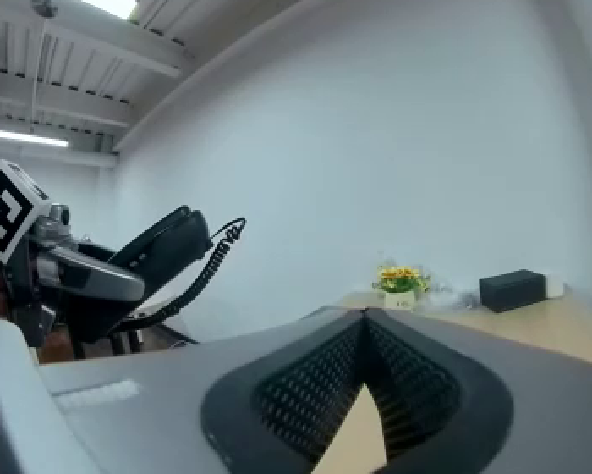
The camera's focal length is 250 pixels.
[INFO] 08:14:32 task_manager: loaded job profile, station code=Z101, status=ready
**The surface at (290,171): how much farther than the handset @ (163,241)?**
1.19 m

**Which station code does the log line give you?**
The station code is Z101.

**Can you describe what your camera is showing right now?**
Past the gripper's dark textured fingers, there is a black device with a coiled cord on the left, and a light wooden table with a small pot of yellow flowers and a dark box against a plain pale wall.

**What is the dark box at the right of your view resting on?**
A light wooden tabletop

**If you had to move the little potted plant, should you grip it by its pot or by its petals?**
Pot

